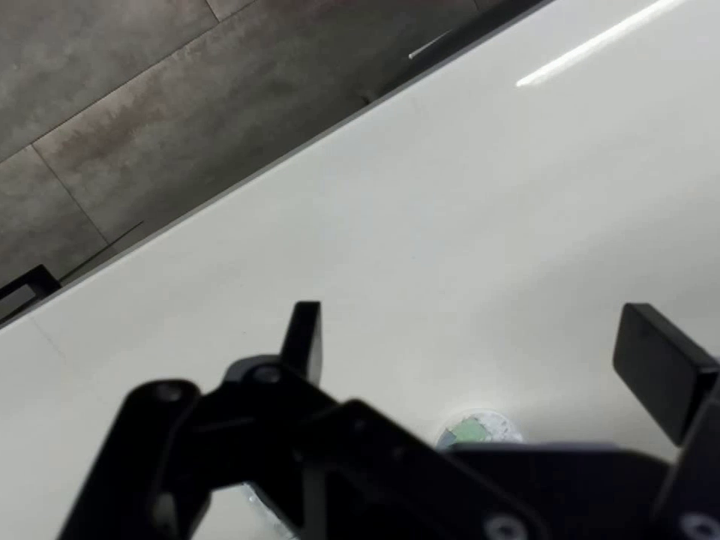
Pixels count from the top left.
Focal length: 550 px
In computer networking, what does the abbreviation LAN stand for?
Local area network
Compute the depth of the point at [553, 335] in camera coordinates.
Approx. 36 centimetres
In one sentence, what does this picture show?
It shows an open black gripper above a white tabletop, with a partly hidden patterned object beneath it and a tiled floor beyond.
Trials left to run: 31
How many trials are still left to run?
There are 31 trials left to run.
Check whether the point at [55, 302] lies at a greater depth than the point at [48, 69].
No
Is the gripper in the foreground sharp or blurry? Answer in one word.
Blurry
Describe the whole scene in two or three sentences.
A black gripper reaches over a glossy white surface, with its two fingers spread apart. A rounded object with pale green and white patches is partly hidden behind the gripper near the bottom. Beyond the edge of the surface, a floor of grey-brown tiles can be seen.
